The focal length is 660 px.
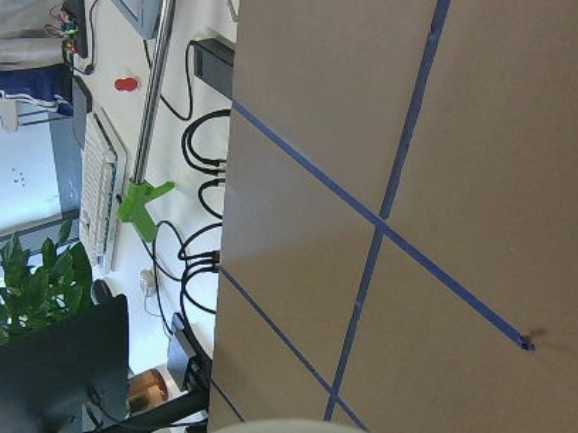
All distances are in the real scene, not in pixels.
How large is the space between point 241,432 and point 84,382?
102.3 centimetres

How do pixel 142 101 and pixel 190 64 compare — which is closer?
pixel 190 64

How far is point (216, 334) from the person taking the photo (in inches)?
37.10

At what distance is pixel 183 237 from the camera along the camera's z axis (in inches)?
43.82

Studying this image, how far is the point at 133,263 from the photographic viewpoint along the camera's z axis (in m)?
1.36

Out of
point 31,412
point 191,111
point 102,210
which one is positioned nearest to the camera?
point 191,111

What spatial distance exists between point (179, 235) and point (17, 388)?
14.06 inches

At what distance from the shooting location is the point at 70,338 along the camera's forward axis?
38.90 inches

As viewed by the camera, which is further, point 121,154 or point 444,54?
point 121,154

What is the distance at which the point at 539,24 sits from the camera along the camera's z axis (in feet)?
1.35

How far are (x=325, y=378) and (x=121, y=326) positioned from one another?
1.477 ft

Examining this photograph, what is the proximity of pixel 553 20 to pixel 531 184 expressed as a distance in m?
0.10

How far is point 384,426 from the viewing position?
663 mm

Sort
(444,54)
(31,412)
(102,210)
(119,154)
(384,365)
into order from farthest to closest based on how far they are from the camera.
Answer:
(102,210), (119,154), (31,412), (384,365), (444,54)

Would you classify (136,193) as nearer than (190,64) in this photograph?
No

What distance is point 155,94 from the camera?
879 mm

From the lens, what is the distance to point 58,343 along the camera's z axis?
975mm

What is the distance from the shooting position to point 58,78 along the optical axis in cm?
155.4

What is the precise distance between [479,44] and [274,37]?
0.23m

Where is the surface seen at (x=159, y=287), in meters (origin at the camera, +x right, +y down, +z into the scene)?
(-0.255, 0.140, 1.278)

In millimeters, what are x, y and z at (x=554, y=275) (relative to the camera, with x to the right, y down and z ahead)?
(176, 40, 450)

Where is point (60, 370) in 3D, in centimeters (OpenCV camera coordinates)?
(-36.5, 24.5, 101.5)

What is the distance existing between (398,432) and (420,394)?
68 millimetres
